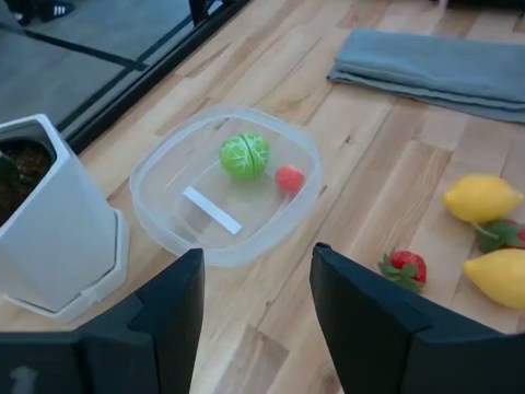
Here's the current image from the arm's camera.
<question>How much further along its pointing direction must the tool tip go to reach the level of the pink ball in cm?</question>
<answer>24.1</answer>
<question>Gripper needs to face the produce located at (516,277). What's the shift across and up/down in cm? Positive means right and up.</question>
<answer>[19.8, -8.1]</answer>
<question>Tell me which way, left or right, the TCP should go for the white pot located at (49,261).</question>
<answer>left</answer>
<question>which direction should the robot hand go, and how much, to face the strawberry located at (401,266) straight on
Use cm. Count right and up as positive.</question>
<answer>[13.1, -8.8]</answer>
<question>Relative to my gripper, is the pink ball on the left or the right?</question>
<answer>right</answer>
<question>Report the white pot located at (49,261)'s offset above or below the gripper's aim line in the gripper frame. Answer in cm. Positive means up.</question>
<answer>-8.0</answer>
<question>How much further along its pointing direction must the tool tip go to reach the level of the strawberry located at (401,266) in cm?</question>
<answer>14.8</answer>
